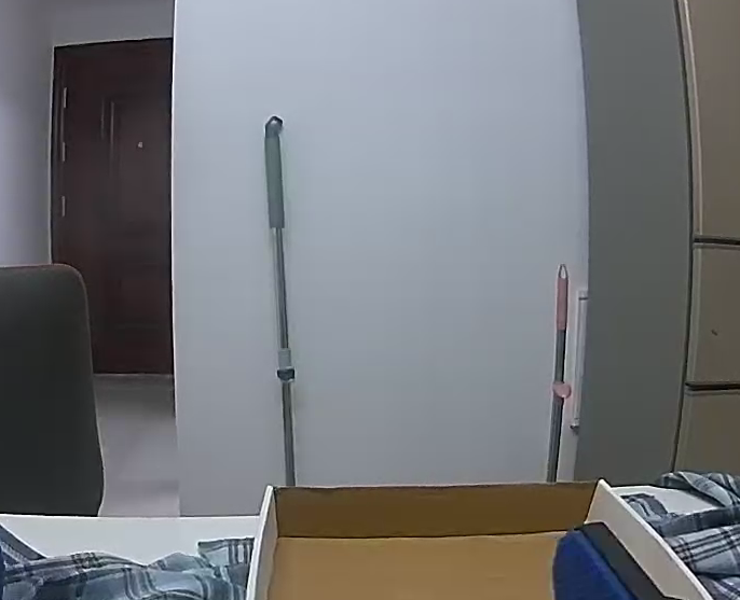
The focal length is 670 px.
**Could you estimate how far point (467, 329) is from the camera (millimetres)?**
I'd estimate 1510 millimetres.

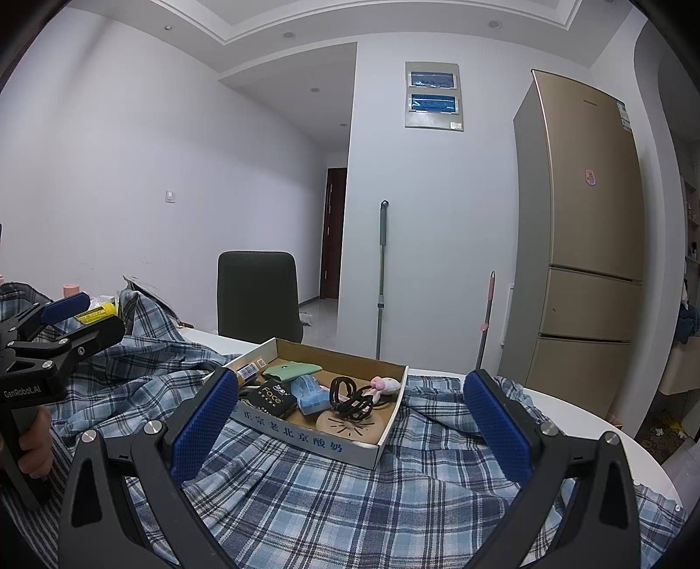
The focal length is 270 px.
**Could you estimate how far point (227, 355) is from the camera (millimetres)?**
I'd estimate 449 millimetres.

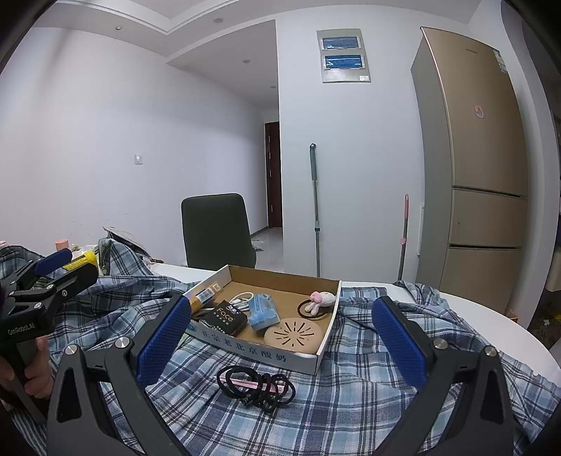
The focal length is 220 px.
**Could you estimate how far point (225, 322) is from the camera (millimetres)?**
I'd estimate 290 millimetres.

